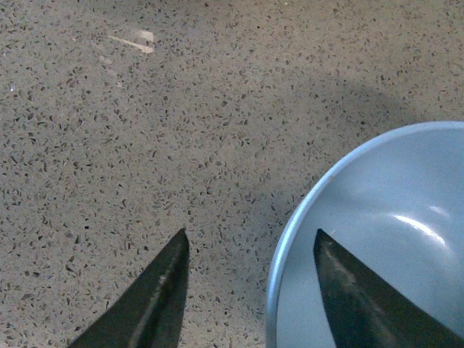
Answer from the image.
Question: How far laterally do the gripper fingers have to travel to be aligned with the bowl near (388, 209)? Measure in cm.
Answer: 6.8 to the right

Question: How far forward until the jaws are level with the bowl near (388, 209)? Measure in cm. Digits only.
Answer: 3.4

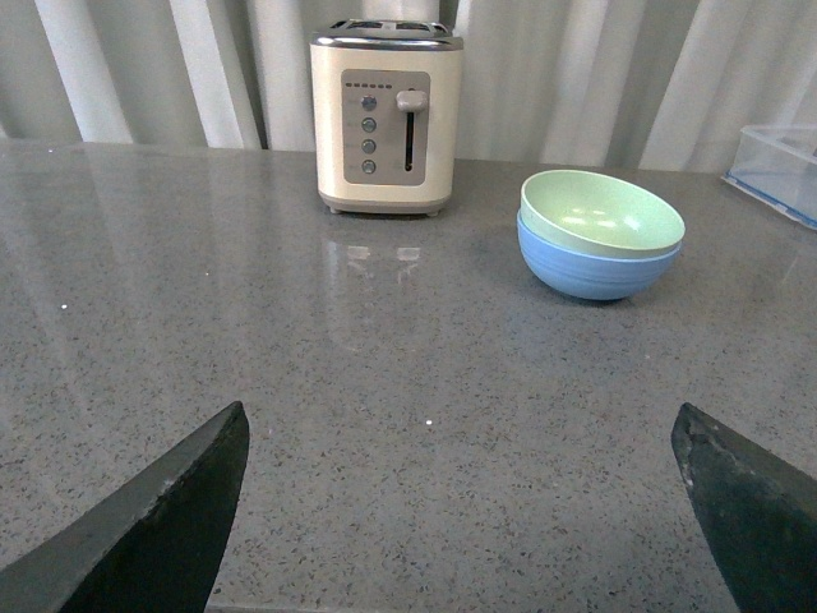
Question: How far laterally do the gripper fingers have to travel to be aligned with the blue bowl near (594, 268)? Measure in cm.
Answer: 13.4 to the right

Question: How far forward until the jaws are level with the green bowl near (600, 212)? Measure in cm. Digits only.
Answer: 39.1

